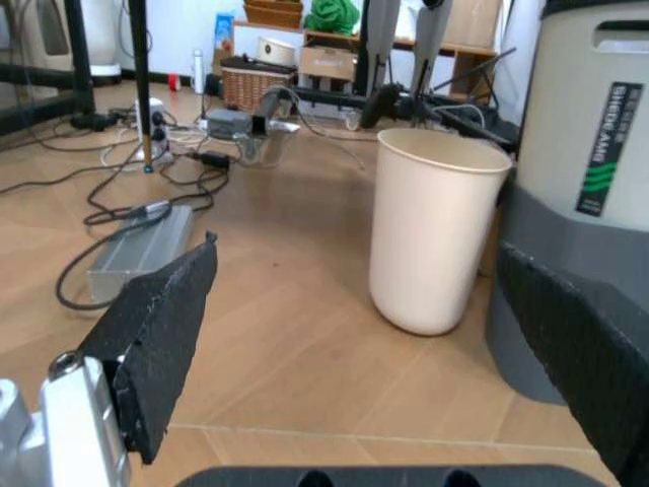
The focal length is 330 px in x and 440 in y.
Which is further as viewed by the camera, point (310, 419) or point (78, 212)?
point (78, 212)

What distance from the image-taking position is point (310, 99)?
185.7 centimetres

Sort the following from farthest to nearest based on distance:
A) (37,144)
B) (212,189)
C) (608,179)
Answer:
1. (37,144)
2. (212,189)
3. (608,179)

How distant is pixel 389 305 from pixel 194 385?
0.340 metres

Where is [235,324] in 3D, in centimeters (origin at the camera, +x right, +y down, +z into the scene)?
(-15.7, 10.9, 58.9)

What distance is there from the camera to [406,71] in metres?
2.288

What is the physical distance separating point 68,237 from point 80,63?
1.134 m

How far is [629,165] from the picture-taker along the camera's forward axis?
384 millimetres

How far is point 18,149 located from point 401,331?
137.0 centimetres

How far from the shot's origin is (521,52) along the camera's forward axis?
2000 mm

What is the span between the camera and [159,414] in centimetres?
8.0

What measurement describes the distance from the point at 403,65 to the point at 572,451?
2149 millimetres

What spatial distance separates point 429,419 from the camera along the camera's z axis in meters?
0.475

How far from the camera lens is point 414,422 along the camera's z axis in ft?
1.537

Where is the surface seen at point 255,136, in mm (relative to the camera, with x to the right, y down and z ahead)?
(-250, -295, 1208)

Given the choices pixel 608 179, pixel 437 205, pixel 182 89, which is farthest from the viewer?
pixel 182 89

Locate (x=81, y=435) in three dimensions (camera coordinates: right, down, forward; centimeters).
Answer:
(-4.1, 2.5, 5.5)

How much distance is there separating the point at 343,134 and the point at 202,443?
1585 millimetres

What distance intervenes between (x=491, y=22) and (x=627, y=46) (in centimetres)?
219.0

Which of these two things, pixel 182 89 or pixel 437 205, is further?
pixel 182 89

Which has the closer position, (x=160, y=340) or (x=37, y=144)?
(x=160, y=340)

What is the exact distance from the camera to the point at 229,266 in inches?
28.62

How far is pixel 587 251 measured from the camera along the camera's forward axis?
0.417 m
